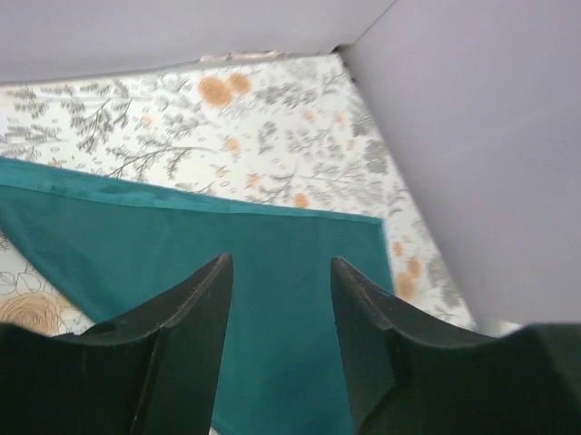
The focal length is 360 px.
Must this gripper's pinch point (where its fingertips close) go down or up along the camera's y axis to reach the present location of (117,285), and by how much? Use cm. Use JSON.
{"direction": "down", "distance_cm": 3.6}

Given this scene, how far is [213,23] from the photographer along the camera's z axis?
14.68 inches

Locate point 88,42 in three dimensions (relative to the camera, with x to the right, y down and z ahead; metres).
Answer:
(-0.173, -0.159, 0.312)

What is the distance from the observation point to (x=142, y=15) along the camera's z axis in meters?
0.315

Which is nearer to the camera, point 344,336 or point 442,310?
point 344,336

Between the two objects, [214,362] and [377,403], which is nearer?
[377,403]

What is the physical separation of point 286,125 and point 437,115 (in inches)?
9.70

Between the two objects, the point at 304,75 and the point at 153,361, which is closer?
the point at 153,361

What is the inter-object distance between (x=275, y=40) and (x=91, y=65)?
9.27 inches

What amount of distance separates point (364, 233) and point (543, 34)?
319 millimetres

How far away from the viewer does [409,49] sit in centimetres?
53.5

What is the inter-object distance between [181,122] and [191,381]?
0.332 metres

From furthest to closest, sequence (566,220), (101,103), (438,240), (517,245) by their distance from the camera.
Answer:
(438,240) > (517,245) > (566,220) > (101,103)

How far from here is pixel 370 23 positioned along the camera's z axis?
0.557 metres

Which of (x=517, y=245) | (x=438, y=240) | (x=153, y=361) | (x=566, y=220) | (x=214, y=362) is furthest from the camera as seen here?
(x=438, y=240)

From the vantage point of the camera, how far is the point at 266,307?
1.200 feet

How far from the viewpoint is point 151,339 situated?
0.065 meters

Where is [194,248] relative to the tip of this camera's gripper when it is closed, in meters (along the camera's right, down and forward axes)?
(-0.084, 0.009, 0.192)

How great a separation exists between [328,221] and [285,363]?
0.178 meters

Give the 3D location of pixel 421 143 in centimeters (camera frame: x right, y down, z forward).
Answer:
(22.1, -12.4, 56.8)

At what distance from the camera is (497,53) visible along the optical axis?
1.504ft

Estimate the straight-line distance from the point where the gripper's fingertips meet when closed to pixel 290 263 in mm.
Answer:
250

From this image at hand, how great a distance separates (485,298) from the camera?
0.575 meters

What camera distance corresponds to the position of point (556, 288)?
49.9 cm

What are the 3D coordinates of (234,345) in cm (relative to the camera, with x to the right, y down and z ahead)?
(-4.6, 11.8, 33.5)

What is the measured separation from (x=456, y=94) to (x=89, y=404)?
0.576 meters

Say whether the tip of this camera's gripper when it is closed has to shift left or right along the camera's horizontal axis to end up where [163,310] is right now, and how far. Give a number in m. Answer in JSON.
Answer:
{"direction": "left", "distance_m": 0.028}
